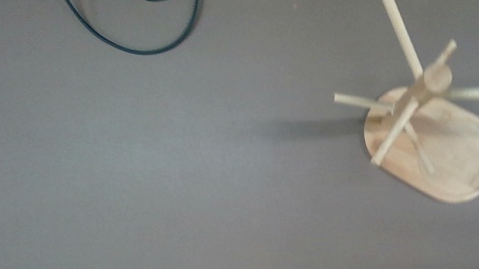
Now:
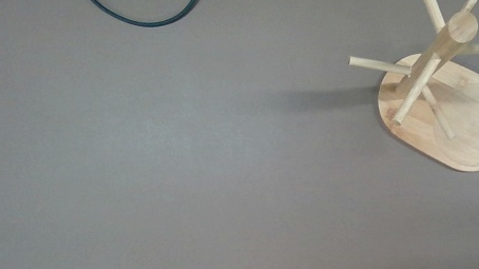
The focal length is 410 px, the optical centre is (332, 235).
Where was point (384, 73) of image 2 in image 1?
[368, 109]
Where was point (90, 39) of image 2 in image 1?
[84, 65]
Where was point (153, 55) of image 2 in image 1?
[145, 82]
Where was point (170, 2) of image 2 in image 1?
[164, 32]
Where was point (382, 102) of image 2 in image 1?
[368, 133]
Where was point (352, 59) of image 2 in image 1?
[336, 96]
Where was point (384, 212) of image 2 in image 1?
[368, 240]
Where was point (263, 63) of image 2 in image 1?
[253, 93]
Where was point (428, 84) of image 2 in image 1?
[412, 120]
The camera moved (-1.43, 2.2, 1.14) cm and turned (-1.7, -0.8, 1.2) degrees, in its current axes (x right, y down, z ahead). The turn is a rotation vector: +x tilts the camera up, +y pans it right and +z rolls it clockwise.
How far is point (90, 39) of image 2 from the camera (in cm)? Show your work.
Match in image 1: (84, 65)
Lens distortion: small
With the camera's turn undone = (84, 65) rotated by (1.7, 0.8, -1.2) degrees = (85, 57)
Shift in y = 57 − 39 = 18 px
Pixels from centre = 57 − 235 = -178 px
Depth = (focal length × move down − pixels from centre × move ahead) ÷ shift = (410 × 2.2 − (-178) × 1.14) ÷ 18 = (902 − (-202.92)) ÷ 18 = 1104.92 ÷ 18 = 61.4 cm
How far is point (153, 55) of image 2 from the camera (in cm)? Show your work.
Match in image 1: (145, 82)
Lens distortion: small
With the camera's turn undone = (145, 82) rotated by (1.7, 0.8, -1.2) degrees = (146, 73)
Shift in y = 73 − 55 = 18 px
Pixels from centre = 73 − 235 = -162 px
Depth = (focal length × move down − pixels from centre × move ahead) ÷ shift = (410 × 2.2 − (-162) × 1.14) ÷ 18 = (902 − (-184.68)) ÷ 18 = 1086.68 ÷ 18 = 60.4 cm
